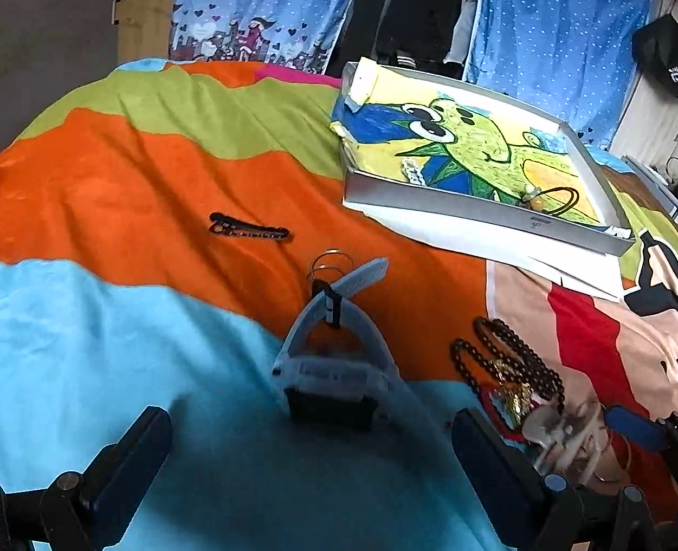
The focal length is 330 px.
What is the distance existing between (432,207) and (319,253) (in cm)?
10.9

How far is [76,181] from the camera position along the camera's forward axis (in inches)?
7.02

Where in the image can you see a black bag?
(671,58)

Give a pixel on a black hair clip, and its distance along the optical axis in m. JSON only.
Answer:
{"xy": [251, 228], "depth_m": 0.225}

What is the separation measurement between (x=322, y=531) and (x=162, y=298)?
5.04 inches

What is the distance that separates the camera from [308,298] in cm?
19.5

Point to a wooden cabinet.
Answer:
(145, 20)

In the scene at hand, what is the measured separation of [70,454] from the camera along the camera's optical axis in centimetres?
8.4

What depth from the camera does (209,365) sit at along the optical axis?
0.132 metres

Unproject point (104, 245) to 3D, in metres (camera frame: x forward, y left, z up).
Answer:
(0.159, 0.135, 0.022)

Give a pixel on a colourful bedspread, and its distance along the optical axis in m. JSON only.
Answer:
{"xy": [91, 177], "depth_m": 0.184}

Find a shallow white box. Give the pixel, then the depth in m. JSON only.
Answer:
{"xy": [486, 204], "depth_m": 0.257}

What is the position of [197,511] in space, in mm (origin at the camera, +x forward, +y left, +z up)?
(86, 48, -80)

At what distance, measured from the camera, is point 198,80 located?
36.7cm

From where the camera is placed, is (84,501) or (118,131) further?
(118,131)

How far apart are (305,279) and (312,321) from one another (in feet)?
0.154

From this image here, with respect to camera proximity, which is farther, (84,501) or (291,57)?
(291,57)

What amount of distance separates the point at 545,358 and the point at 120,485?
0.292m

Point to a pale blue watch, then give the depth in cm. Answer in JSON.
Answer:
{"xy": [335, 361], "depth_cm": 13.2}

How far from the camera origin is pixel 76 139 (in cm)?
20.7

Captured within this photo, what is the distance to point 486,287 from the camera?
10.39 inches

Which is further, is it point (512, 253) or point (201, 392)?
point (512, 253)

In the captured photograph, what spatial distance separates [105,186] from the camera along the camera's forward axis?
0.184 metres
